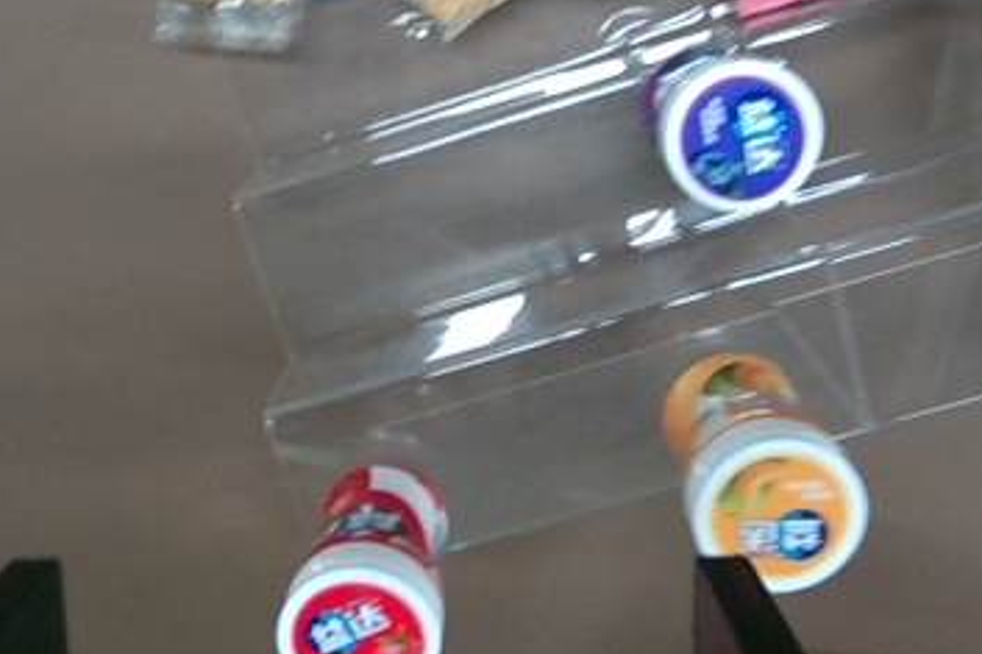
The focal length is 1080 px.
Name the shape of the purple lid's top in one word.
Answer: Round
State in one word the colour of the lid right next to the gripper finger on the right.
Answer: Orange
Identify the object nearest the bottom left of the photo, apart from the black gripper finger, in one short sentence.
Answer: It is a red and white plastic bottle with a round lid.
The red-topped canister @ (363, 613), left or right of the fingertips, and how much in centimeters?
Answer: Left 2.2 cm.
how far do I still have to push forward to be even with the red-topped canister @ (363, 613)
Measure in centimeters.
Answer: 18.5 cm.
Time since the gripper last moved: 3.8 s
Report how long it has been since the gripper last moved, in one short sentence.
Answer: The gripper last moved 3.8 s ago.
